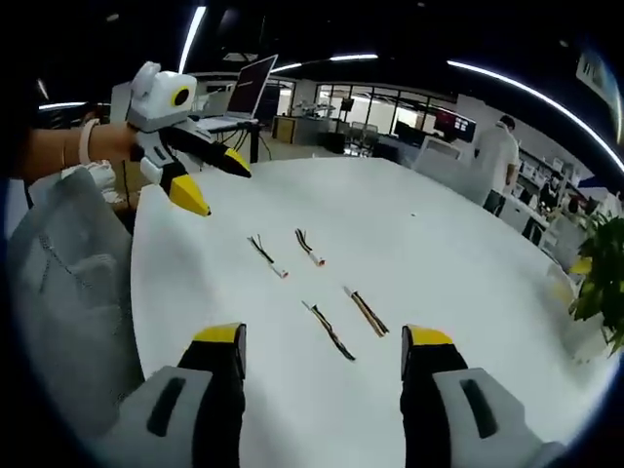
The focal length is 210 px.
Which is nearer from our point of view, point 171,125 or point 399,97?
point 171,125

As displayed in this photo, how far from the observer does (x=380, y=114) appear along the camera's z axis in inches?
195.25

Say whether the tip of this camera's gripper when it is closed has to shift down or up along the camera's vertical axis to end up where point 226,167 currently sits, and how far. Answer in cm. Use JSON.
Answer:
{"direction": "up", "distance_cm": 14.9}

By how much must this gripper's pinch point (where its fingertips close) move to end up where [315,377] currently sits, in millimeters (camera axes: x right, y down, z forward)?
(-14, 74, 33)

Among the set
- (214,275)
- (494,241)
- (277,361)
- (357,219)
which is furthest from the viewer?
(494,241)

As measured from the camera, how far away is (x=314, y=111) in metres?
4.78

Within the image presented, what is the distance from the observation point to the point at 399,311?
23.9 centimetres

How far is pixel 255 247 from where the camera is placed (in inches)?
11.93

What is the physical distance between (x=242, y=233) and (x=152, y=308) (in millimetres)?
190

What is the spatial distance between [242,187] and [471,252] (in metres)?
0.59

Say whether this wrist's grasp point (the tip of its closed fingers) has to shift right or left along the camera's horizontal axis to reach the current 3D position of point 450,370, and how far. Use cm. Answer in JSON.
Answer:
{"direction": "right", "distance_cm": 4.3}

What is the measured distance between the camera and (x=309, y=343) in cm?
19.1

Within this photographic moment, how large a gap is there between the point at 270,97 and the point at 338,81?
83.47 inches

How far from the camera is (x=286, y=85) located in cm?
447.3

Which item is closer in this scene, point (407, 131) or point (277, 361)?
point (277, 361)

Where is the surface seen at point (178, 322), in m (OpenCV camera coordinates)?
(-0.152, 0.091, 0.173)

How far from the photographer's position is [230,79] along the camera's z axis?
3.95m

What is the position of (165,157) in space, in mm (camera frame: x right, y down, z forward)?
(-163, -86, 162)

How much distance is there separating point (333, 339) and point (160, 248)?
28.8cm

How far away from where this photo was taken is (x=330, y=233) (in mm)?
365

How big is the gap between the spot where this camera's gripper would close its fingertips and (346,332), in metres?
0.10

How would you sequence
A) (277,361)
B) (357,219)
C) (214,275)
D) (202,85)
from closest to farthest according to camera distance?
1. (277,361)
2. (214,275)
3. (357,219)
4. (202,85)

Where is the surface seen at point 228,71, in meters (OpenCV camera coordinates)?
(-2.360, -4.396, 3.689)

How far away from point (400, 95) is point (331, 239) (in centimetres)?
624.0

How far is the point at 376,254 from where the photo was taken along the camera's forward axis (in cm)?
33.3

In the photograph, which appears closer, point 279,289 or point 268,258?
point 279,289

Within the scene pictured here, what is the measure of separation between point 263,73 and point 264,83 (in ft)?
0.18
